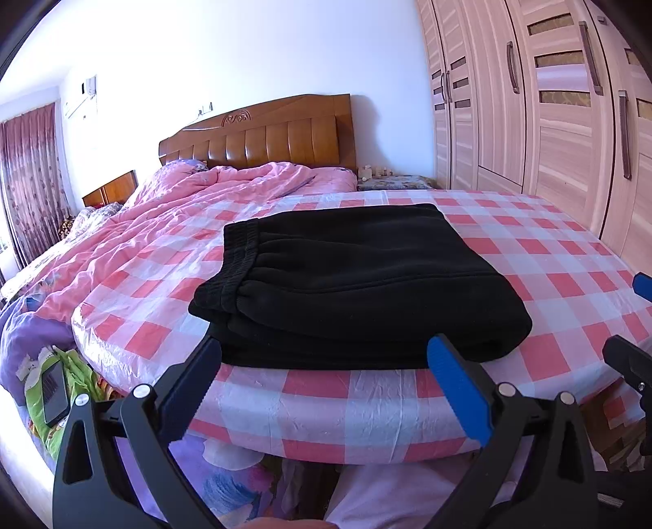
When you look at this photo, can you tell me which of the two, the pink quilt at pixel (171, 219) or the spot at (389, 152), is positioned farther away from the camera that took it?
spot at (389, 152)
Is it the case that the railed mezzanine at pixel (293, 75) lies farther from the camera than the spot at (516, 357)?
No railed mezzanine in this image.
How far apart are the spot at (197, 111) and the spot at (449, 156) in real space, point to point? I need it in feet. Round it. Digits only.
7
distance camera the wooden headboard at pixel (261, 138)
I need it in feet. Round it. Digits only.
6
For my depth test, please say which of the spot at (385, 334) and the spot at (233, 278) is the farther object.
spot at (233, 278)
